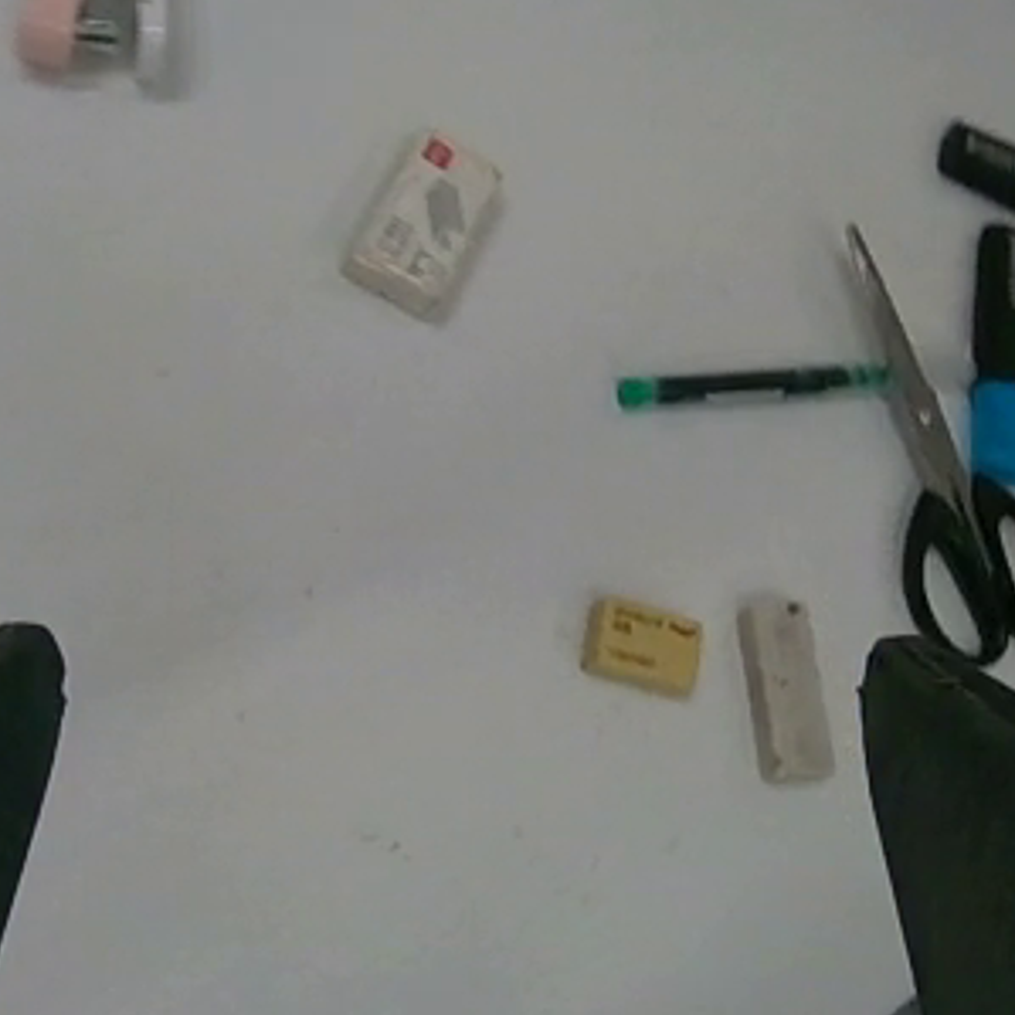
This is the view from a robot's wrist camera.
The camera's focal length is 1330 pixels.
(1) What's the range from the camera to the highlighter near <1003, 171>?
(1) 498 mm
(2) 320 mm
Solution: 1
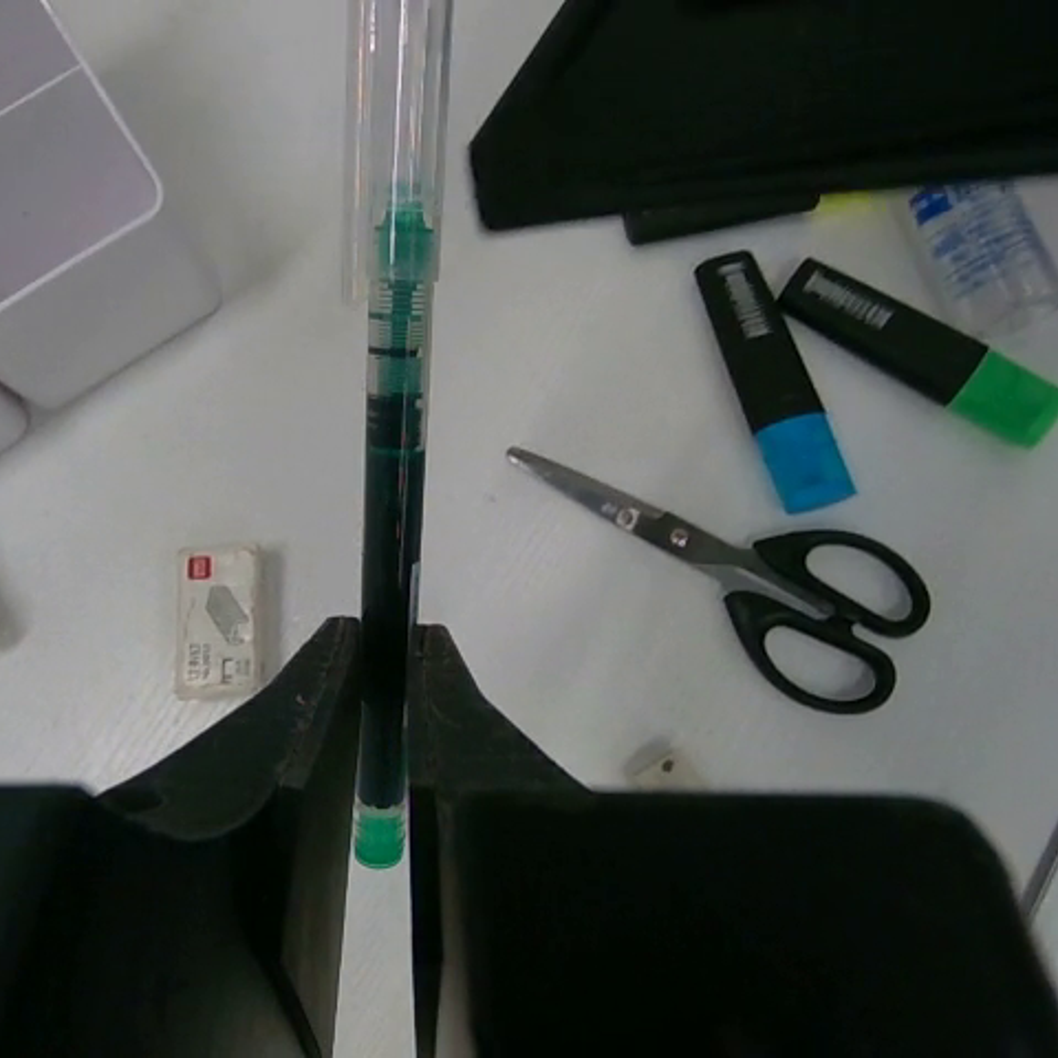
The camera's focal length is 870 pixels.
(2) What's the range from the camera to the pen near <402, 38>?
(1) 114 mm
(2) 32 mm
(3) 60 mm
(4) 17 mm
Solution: 1
